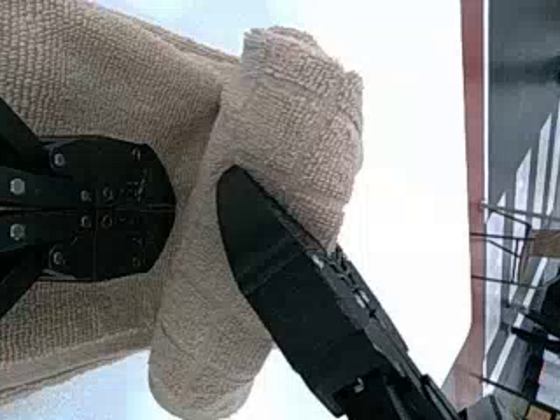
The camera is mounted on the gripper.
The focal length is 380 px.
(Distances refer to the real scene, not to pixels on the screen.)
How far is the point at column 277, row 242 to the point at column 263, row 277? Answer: Around 1.2 cm.
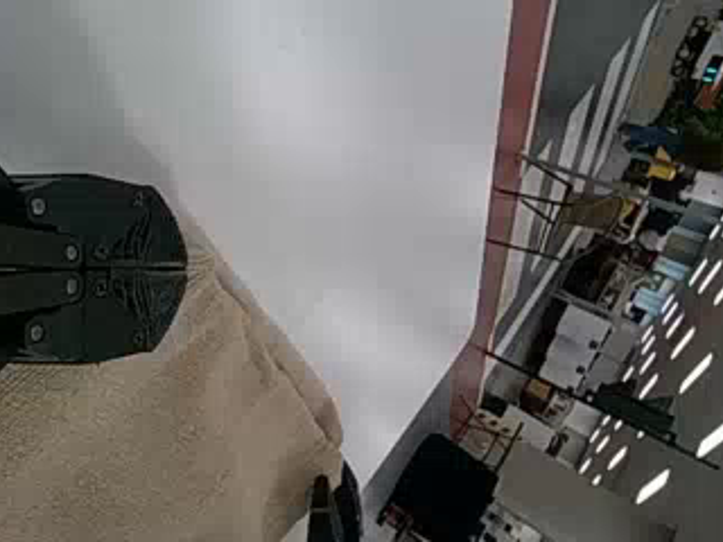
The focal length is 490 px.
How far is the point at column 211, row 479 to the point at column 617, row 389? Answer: Around 571.2 cm.
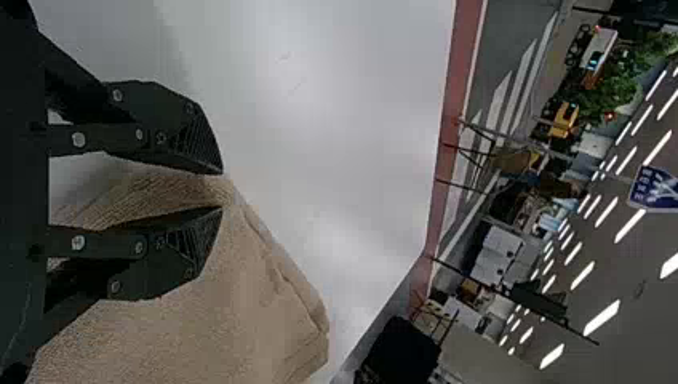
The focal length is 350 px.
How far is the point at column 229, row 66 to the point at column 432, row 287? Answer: Around 687.8 cm.
